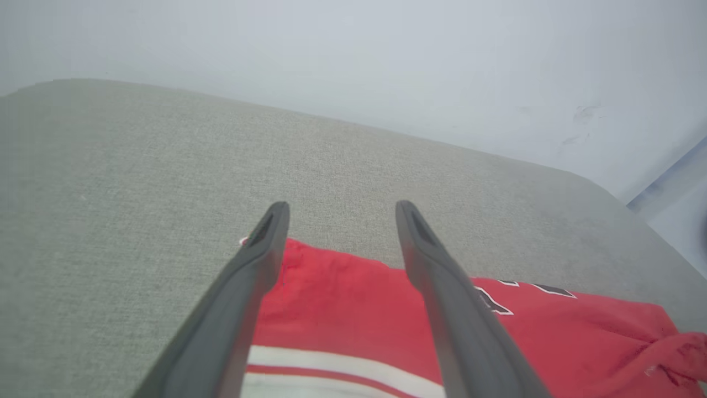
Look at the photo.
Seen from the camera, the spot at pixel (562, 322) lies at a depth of 0.242 m.
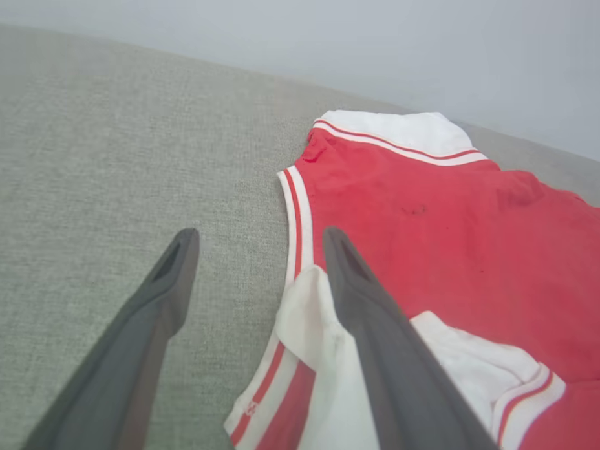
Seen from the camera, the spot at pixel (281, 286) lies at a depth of 0.175 m.
